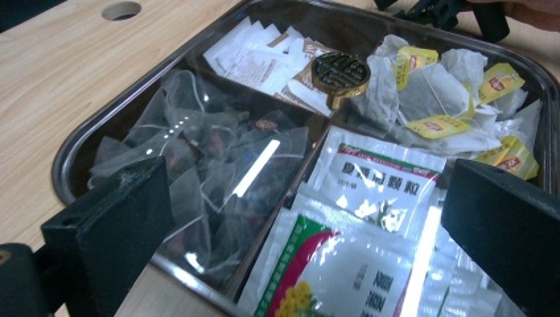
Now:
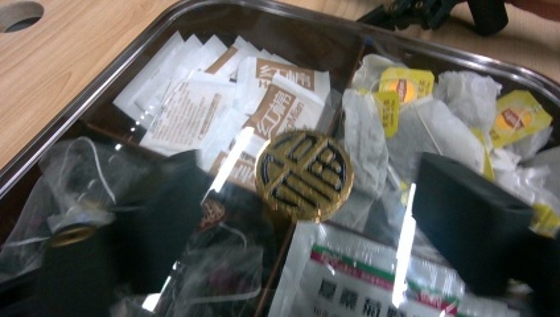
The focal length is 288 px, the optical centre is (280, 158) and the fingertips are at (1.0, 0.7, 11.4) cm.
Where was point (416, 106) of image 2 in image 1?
[422, 69]
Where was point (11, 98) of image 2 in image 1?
[117, 62]
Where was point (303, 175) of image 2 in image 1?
[339, 72]
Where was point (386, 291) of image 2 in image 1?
[389, 167]
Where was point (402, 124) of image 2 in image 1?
[410, 81]
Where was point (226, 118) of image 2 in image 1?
[280, 74]
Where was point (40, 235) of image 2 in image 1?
[155, 124]
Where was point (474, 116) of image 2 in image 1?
[465, 77]
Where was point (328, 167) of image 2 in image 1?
[355, 70]
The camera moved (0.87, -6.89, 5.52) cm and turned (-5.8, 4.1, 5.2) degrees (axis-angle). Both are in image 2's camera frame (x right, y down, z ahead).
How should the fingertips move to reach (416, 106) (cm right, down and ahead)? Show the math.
Match in image 1: (422, 69)
Lens distortion: small
With the camera's turn undone = (422, 69) rotated by (5.8, -4.1, -5.2) degrees = (392, 27)
Disparity in y = 27 - 106 = -79 px
Pixels from centre = 27 - 158 = -131 px
Depth = (focal length * move down - pixels from centre * move ahead) / disparity = (288 * (-6.89) - (-131) * 5.52) / (-79) = (-1984.32 - (-723.12)) / (-79) = -1261.2 / (-79) = 16.0 cm
Right of the camera = (x - centre x) * depth / focal length = (416 - 280) * 16.0 / 288 = 7.6 cm
Down from the camera = (y - centre y) * depth / focal length = (106 - 158) * 16.0 / 288 = -2.9 cm
Offset = (right, down, depth) - fingertips = (7.6, -2.9, 16.0) - (1.0, 0.7, 11.4) = (6.6, -3.6, 4.6) cm
Between the fingers? no
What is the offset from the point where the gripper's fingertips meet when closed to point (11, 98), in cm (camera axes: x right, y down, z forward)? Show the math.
Match in image 1: (117, 62)
Lens distortion: small
With the camera's turn undone = (117, 62) rotated by (5.8, -4.1, -5.2) degrees = (71, 41)
Disparity in x = 71 - 11 = 60 px
Pixels from centre = 71 - 280 = -209 px
Depth = (focal length * move right - pixels from centre * move ahead) / disparity = (288 * 0.87 - (-209) * 5.52) / 60 = (250.56 - (-1153.68)) / 60 = 1404.24 / 60 = 23.4 cm
Right of the camera: about -22.1 cm
Down from the camera: about -4.9 cm
Offset = (right, down, depth) - fingertips = (-22.1, -4.9, 23.4) - (1.0, 0.7, 11.4) = (-23.1, -5.6, 12.0) cm
Between the fingers? no
